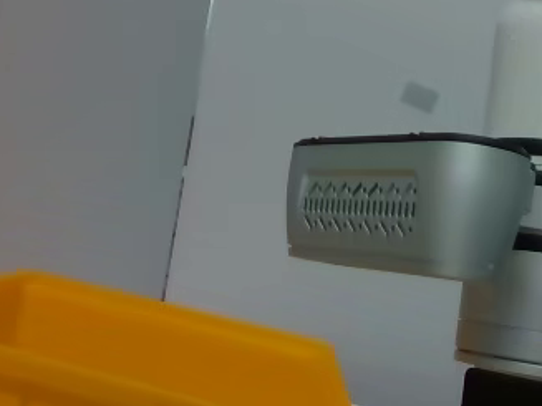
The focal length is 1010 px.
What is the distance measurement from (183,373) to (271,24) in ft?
1.466

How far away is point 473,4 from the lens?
2.870ft

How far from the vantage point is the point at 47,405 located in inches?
16.59

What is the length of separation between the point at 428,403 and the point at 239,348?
420mm

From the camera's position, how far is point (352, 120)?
0.899 meters

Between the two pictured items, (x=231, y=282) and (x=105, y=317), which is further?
(x=231, y=282)

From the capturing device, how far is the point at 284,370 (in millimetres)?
520

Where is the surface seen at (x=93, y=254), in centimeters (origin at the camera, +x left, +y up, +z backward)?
(13.8, -4.0, -79.9)

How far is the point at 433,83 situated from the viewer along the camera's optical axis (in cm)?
88.5

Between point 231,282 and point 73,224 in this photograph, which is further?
point 231,282

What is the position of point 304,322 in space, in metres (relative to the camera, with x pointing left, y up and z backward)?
(-0.030, -0.108, -0.917)

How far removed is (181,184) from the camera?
0.923m

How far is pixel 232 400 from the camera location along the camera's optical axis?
1.736 ft

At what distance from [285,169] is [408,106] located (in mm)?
124

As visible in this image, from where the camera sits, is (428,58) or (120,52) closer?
(120,52)

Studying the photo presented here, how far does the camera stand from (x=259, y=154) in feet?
2.999

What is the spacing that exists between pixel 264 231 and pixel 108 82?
0.727 feet
